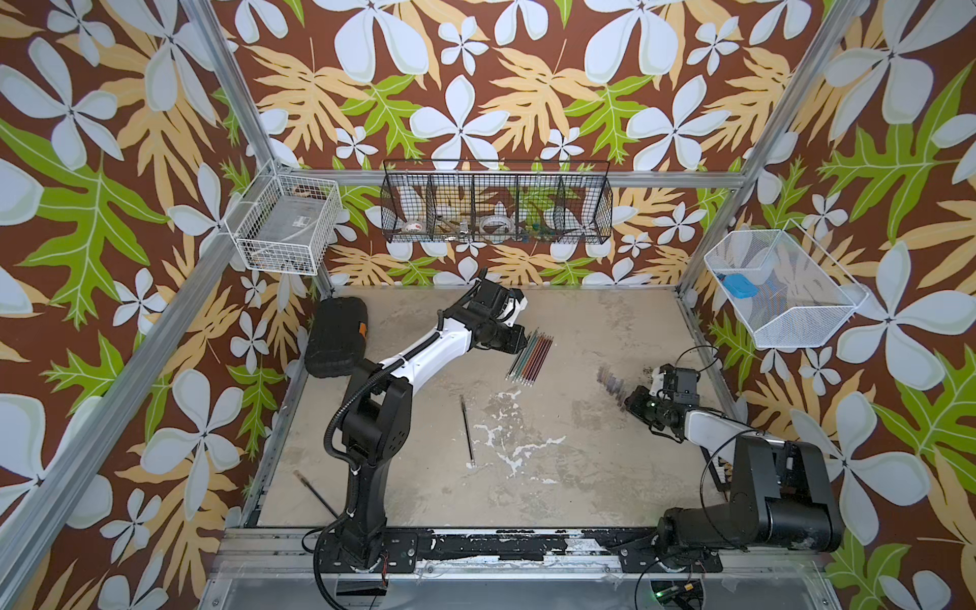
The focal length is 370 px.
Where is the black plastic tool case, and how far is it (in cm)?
(337, 340), 101.9 cm
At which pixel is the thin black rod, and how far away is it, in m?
(306, 483), 0.841 m
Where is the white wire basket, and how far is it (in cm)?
(277, 237), 83.0 cm
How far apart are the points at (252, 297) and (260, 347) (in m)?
0.121
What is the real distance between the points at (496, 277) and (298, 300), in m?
0.610
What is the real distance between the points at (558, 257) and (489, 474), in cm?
67.9
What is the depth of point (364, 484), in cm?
57.8
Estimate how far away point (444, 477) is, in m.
0.864
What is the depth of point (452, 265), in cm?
119.9
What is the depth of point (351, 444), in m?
0.564
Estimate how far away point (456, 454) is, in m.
0.894
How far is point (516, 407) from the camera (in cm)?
96.4
